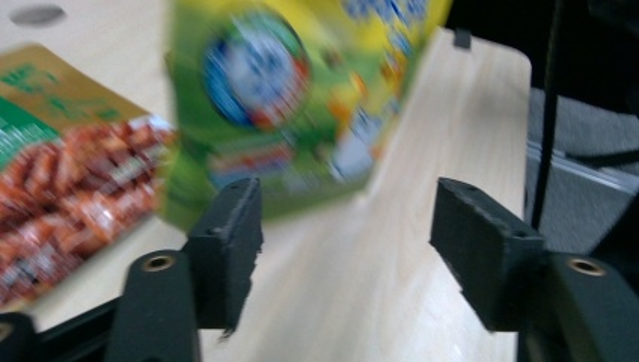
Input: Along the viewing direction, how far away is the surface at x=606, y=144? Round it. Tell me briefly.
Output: Maybe 133 cm.
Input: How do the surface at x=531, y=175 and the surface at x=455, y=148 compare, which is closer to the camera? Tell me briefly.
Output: Closer: the surface at x=455, y=148
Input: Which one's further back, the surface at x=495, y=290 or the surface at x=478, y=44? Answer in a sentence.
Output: The surface at x=478, y=44 is farther.
